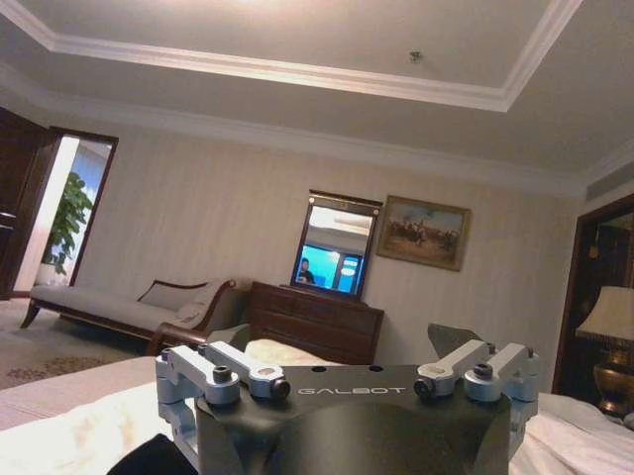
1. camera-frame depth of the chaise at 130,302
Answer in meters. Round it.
3.55 m
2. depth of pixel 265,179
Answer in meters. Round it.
3.99 m
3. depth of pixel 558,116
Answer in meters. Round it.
2.73 m
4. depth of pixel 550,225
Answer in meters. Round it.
3.53 m
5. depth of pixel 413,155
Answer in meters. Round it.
3.81 m
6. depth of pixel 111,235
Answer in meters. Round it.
4.15 m
